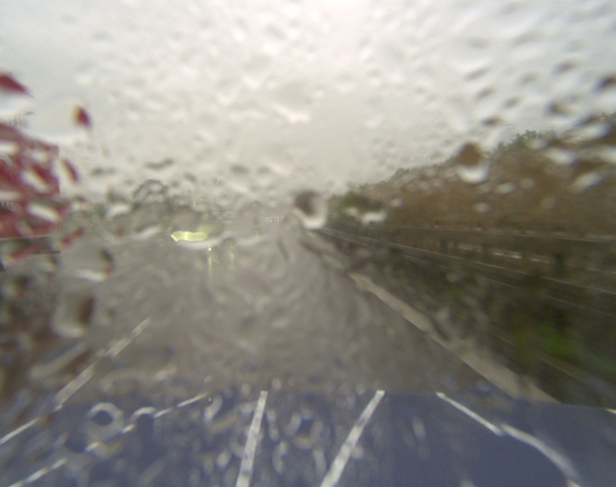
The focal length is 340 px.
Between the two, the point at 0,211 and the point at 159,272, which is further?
the point at 159,272

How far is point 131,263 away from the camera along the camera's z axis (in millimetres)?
10486

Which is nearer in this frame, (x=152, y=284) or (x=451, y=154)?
(x=152, y=284)

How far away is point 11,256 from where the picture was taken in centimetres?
826

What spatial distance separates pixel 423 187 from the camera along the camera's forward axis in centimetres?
901

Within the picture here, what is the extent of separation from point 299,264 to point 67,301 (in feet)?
18.8

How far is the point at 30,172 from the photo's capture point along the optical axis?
27.6 feet

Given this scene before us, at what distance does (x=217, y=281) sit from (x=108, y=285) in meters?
2.51

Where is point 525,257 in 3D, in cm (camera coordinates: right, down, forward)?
(256, 15, 454)

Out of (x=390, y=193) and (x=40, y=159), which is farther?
(x=390, y=193)

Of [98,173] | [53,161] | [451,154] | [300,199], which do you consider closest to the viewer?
[300,199]

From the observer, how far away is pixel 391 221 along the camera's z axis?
1160 centimetres

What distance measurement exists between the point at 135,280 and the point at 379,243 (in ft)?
23.8

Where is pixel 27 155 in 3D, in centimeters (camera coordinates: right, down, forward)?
(-765, -238, 827)

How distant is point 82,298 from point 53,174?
16.7ft

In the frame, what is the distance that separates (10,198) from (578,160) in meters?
11.2

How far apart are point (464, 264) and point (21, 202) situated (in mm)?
11635

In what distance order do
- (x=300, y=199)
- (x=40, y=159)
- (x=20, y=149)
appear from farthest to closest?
(x=40, y=159)
(x=20, y=149)
(x=300, y=199)

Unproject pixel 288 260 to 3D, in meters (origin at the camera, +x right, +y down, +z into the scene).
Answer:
(-0.77, 0.54, 11.75)

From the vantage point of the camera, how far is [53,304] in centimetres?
637

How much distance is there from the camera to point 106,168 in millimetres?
12635

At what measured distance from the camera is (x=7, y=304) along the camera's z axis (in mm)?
5984

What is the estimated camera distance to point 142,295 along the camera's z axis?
7.16 metres
